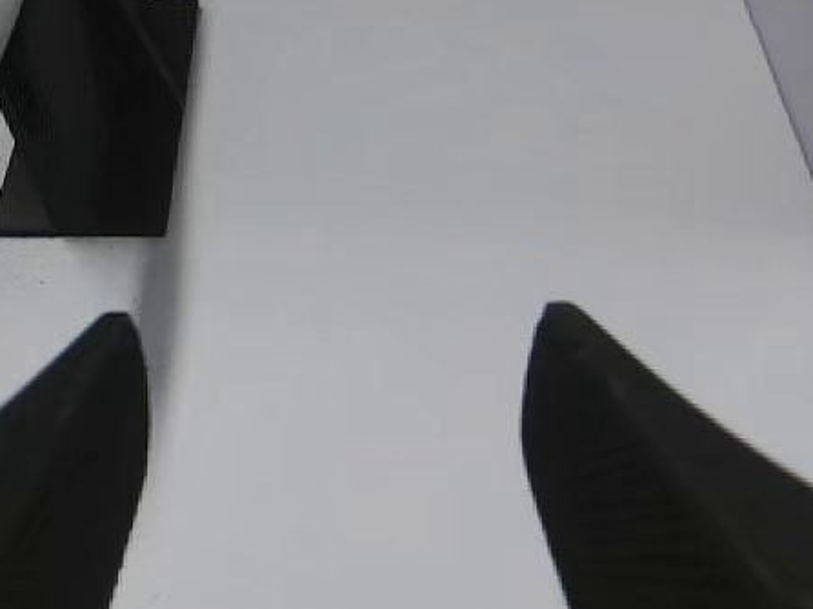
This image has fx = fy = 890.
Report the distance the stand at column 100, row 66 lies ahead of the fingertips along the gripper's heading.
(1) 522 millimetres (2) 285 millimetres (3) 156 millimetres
2
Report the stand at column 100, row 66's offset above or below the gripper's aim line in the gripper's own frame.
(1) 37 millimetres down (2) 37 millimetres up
1
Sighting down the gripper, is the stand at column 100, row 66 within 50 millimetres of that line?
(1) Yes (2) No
2
